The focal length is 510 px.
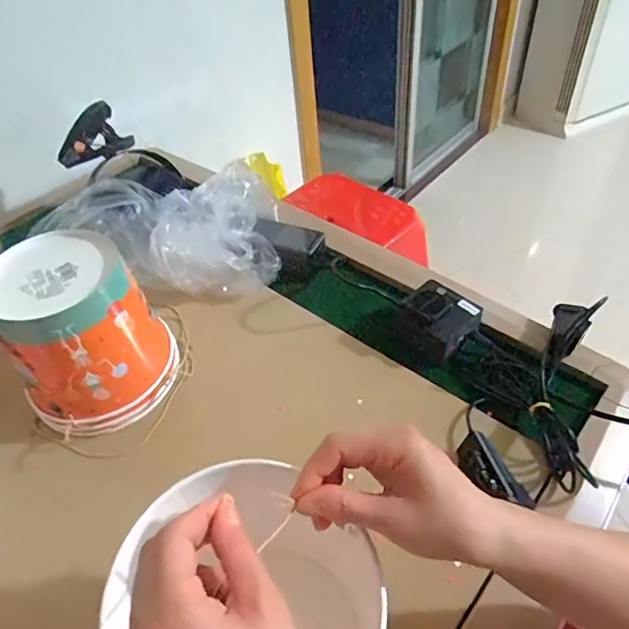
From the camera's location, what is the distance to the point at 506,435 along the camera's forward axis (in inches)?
19.78

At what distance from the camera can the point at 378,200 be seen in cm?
110.1

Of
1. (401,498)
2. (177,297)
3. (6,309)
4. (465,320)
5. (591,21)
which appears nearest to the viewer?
(401,498)

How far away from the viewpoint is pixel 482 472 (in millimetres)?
444

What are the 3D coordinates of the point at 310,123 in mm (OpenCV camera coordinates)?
(-12, -561, 1512)

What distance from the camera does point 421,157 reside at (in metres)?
2.371

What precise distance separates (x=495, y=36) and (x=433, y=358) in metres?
2.223

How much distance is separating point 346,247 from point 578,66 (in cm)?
226.4

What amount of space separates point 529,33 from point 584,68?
0.302m

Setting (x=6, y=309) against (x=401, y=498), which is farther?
(x=6, y=309)

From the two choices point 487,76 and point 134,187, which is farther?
point 487,76

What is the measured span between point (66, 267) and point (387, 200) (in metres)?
0.736

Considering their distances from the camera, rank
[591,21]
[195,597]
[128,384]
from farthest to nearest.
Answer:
[591,21]
[128,384]
[195,597]

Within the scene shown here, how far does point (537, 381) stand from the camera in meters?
0.525

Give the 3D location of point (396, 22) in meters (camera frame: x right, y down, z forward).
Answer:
(0.322, -1.146, 2.014)

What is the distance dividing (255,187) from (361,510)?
1.725 feet

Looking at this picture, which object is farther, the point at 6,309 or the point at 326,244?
the point at 326,244

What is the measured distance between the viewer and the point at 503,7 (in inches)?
86.10

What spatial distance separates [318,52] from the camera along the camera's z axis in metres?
2.496

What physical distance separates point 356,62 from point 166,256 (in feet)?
6.843

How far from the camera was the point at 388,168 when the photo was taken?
8.014 feet

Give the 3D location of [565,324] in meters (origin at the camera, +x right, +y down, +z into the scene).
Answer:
(0.273, 0.011, 0.558)

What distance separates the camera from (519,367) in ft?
1.772
